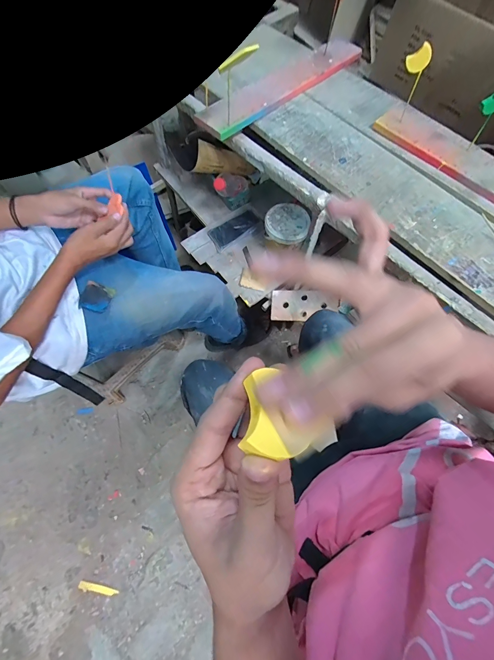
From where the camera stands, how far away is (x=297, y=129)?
2.333 feet

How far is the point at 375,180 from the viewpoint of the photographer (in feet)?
2.134

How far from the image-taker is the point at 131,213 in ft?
2.459

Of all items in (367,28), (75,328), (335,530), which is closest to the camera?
(335,530)

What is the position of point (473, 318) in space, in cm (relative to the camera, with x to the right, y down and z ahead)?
(40.9, -2.0, 54.6)

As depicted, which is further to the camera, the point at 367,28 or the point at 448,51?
the point at 367,28

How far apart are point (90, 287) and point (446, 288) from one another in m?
0.671

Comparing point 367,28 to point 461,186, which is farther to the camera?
point 367,28

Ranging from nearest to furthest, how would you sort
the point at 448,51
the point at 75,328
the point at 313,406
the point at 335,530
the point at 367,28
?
the point at 313,406 < the point at 335,530 < the point at 75,328 < the point at 448,51 < the point at 367,28

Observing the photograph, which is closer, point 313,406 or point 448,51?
point 313,406

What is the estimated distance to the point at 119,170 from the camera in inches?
27.34

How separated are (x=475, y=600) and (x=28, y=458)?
124.8cm

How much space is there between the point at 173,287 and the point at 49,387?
0.985ft

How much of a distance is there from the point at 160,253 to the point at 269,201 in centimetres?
41.0

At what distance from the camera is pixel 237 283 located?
0.921 m

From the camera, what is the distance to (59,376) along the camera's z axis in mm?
569

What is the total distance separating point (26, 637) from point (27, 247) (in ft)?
3.537

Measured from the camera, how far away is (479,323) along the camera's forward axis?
543 millimetres

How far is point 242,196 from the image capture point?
1.015m

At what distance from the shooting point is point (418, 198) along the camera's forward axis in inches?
24.80

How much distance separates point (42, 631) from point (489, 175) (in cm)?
162.4

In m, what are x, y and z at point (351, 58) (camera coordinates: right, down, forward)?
(0.289, -0.752, 0.838)

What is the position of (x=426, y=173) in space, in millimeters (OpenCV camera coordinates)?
(393, -343, 662)
